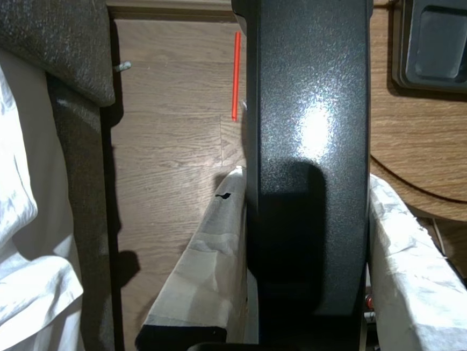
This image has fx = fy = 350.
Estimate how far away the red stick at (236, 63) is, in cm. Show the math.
Real size ≈ 23.7 cm
Opposite edges: (234, 120), (238, 31)
Apparent size = √((238 − 234)² + (120 − 31)²) = 89 px
Distance from the camera = focal length × real size / apparent size = 350 × 23.7 / 89 = 93.2 cm
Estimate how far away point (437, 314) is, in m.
0.073
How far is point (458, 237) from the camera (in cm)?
104.2
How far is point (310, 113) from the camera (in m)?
0.112
